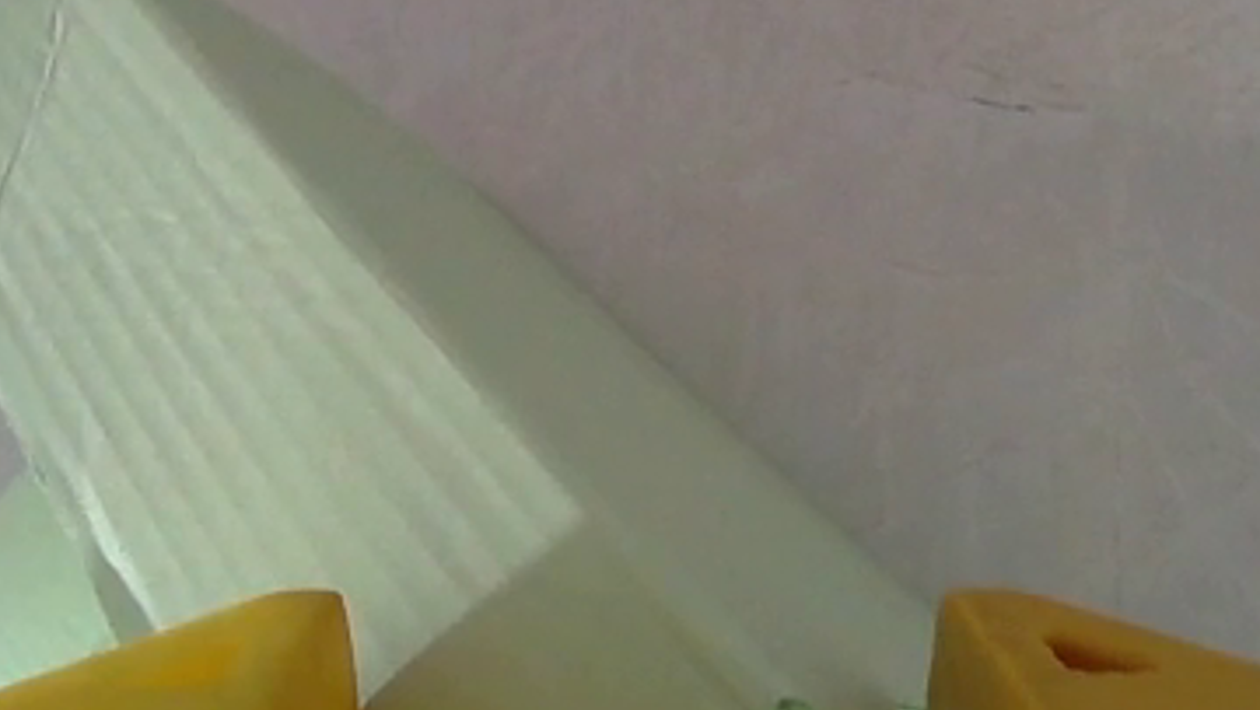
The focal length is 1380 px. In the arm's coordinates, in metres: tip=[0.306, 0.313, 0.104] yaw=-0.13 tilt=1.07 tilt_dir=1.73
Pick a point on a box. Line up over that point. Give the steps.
Box: at (222, 306)
Where the gripper would land: (642, 670)
Offset right in the picture: about -0.039 m
Offset up in the picture: about 0.033 m
Picture right, in the arm's axes = (cos(yaw), sin(yaw)) = (cos(-0.13), sin(-0.13)) = (0.992, -0.130)
Picture up, in the arm's axes = (-sin(yaw), cos(yaw)) = (0.130, 0.992)
Move = offset right * picture right + offset up * picture up = -0.039 * (0.992, -0.130) + 0.033 * (0.130, 0.992) = (-0.034, 0.038) m
New position = tip + move = (0.306, 0.313) + (-0.034, 0.038) = (0.272, 0.351) m
Distance to move = sqrt((-0.034)^2 + 0.038^2) = 0.051 m
Lined up to begin with (within 0.02 m)? 0.051 >= 0.02, so no
